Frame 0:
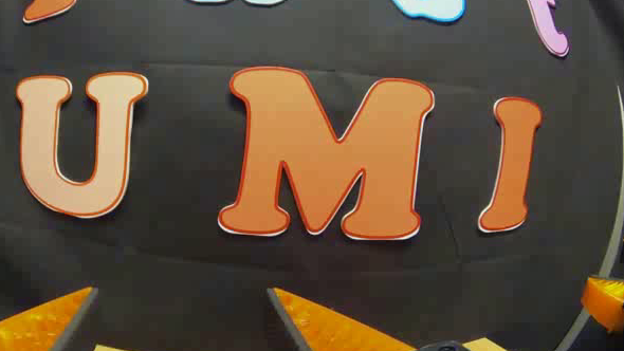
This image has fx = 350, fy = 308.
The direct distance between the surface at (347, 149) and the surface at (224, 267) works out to 0.334 m.
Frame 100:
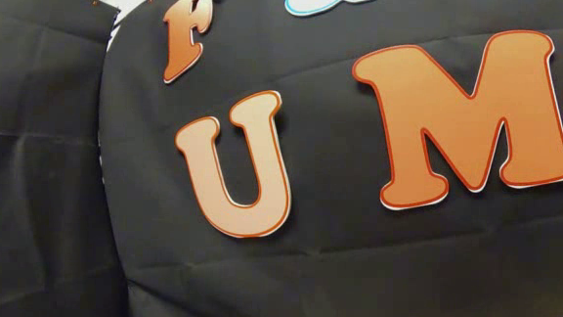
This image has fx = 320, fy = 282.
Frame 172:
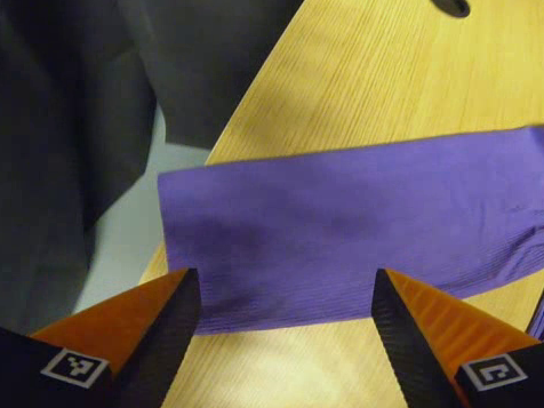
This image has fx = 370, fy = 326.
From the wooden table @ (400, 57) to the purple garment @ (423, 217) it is 0.164 m.
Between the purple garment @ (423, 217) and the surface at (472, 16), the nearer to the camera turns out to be the purple garment @ (423, 217).
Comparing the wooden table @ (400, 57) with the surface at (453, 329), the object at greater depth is the wooden table @ (400, 57).
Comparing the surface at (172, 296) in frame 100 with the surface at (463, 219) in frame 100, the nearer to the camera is the surface at (463, 219) in frame 100.
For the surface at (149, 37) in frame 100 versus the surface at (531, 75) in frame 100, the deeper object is the surface at (149, 37) in frame 100.
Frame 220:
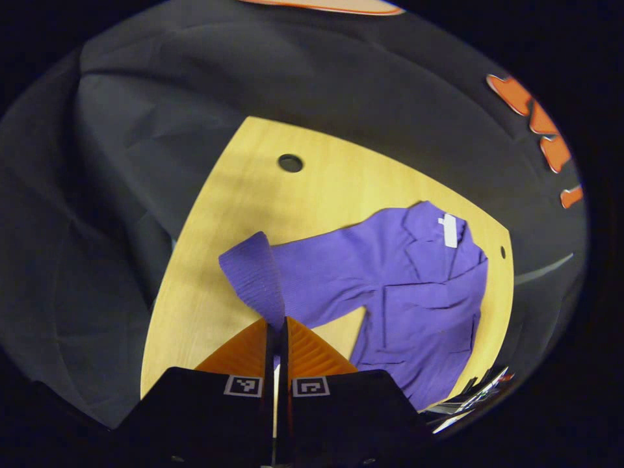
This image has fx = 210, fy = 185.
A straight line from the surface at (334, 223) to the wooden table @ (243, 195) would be 0.185 m long.
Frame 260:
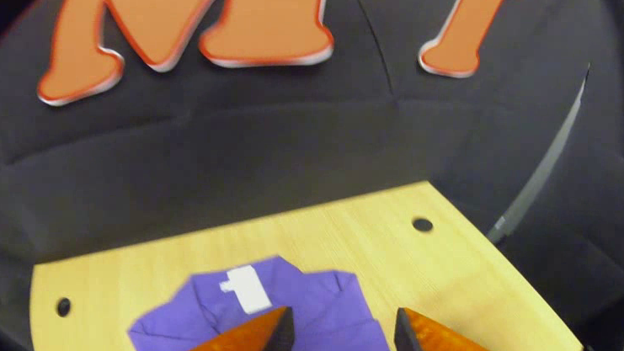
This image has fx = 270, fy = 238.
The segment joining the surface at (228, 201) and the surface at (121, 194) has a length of 0.211 m.
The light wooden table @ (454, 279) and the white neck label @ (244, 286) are 0.422 m apart.
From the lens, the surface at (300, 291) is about 0.441 m away.
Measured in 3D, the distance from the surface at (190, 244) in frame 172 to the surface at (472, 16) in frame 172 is 0.394 m.
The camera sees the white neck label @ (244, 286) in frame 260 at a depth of 0.446 m.
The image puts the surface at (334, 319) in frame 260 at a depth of 0.387 m.
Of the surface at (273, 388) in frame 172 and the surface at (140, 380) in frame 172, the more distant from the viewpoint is the surface at (273, 388) in frame 172.
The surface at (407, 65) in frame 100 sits 0.514 m from the camera.
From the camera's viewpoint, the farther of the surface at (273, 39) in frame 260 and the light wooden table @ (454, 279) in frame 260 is the light wooden table @ (454, 279) in frame 260.
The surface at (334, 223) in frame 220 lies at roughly 0.401 m from the camera.
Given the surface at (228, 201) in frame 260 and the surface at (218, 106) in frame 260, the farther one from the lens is the surface at (228, 201) in frame 260.
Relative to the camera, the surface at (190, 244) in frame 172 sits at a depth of 0.243 m.
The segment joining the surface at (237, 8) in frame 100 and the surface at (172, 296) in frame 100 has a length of 0.901 m.
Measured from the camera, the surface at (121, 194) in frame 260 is 0.383 m away.
